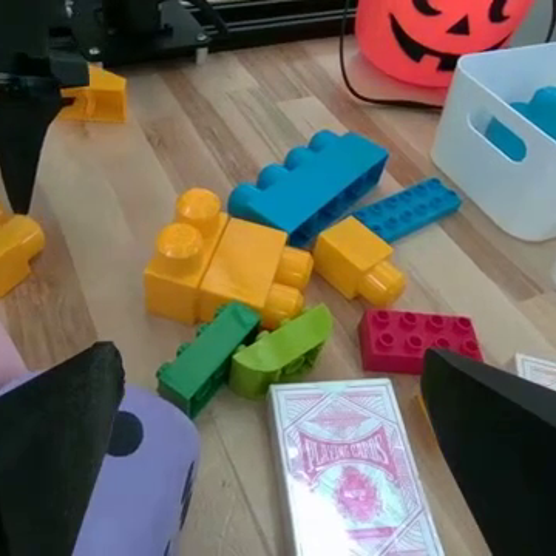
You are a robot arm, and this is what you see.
Question: What's the horizontal offset of the red block at (399, 332) from the tool tip in this view? Reply in plain English.
Answer: The lateral offset of the red block at (399, 332) from the gripper fingertips is 89 mm right.

Question: In the wrist camera image, what side-to-side and up-down translation aligns the tool tip with the card at (351, 484)? Reply in plain English.
Answer: For a straight-on approach to the card at (351, 484), shift the end effector 48 mm right and 115 mm down.

Question: Which way is the chunky blue plastic block at (306, 192), left or right of the gripper jaws? Reply in plain English.
Answer: Measured against the claw, the chunky blue plastic block at (306, 192) lies right.

